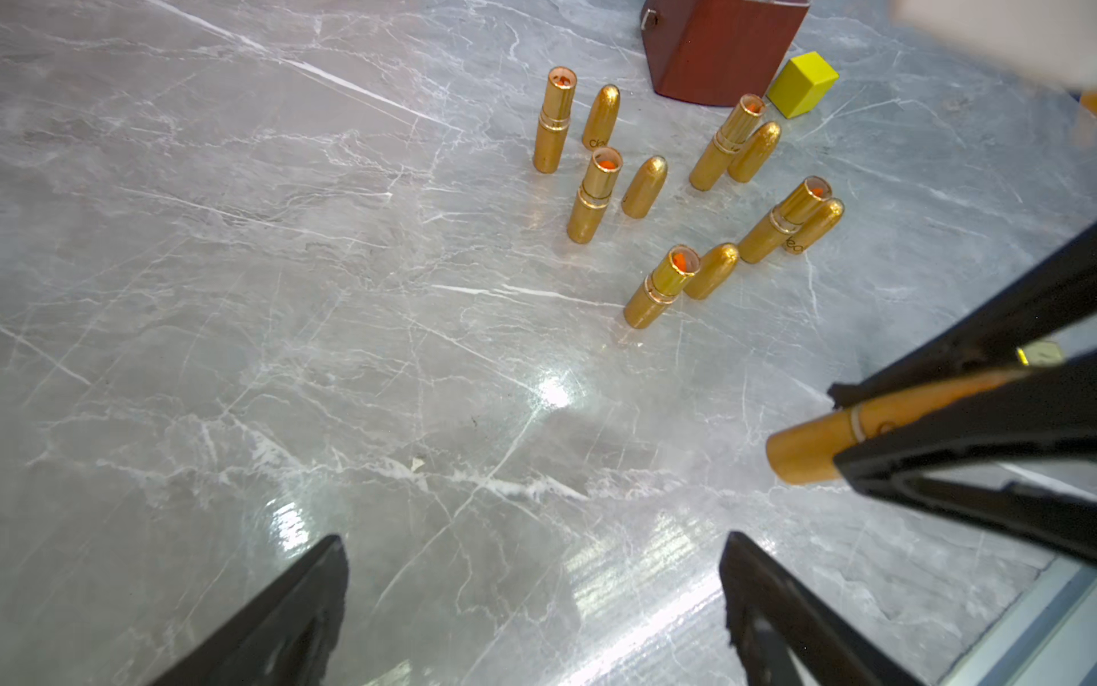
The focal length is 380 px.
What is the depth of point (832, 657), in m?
0.064
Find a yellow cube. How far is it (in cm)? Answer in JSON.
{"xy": [805, 79], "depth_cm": 29.5}
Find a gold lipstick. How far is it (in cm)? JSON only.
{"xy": [554, 120], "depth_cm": 22.7}
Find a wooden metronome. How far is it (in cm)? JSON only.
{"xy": [714, 44], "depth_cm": 27.3}
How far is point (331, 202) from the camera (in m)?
0.232
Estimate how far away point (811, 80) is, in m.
0.294
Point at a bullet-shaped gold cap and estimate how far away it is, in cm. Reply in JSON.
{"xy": [645, 187], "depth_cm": 23.9}
